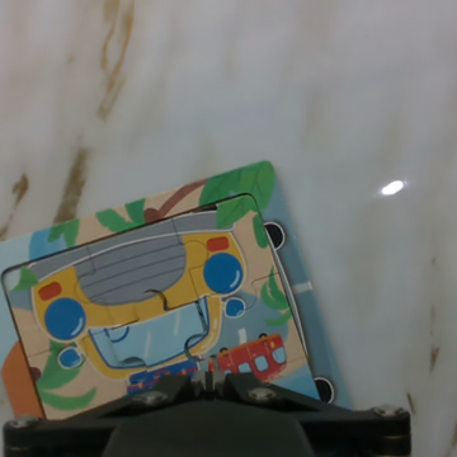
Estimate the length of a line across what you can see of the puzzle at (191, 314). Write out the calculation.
Actual size ≈ 14.5 cm
Opposite edges: (3, 373), (307, 278)
Apparent size = √((307 − 3)² + (373 − 278)²) = 318 px
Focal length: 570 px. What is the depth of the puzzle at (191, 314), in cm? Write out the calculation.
Depth = focal length × actual size / apparent size = 570 × 14.5 / 318 = 26.0 cm
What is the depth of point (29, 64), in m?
0.266
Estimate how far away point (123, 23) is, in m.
0.269
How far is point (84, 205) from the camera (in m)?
0.265
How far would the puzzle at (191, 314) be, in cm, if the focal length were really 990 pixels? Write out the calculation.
Depth = focal length × actual size / apparent size = 990 × 14.5 / 318 = 45.1 cm
